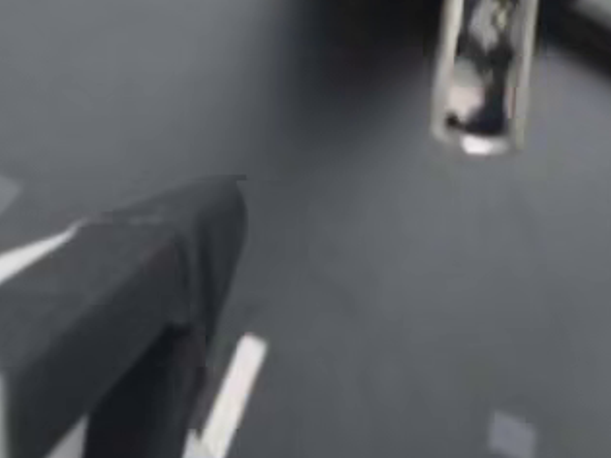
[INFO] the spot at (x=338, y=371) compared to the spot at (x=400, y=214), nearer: spot at (x=338, y=371)
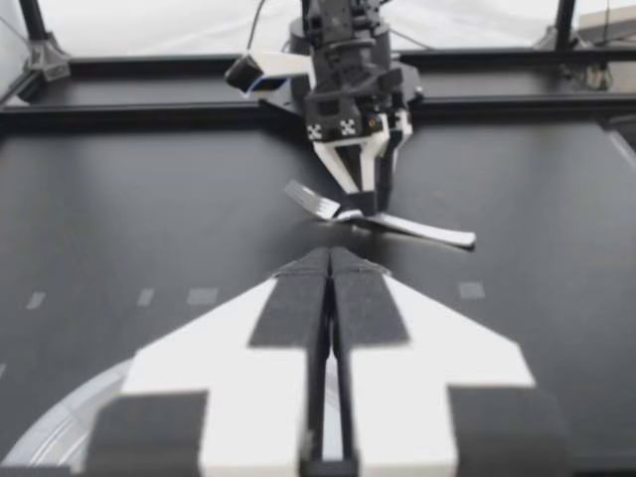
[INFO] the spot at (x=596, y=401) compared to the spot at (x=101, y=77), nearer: spot at (x=596, y=401)
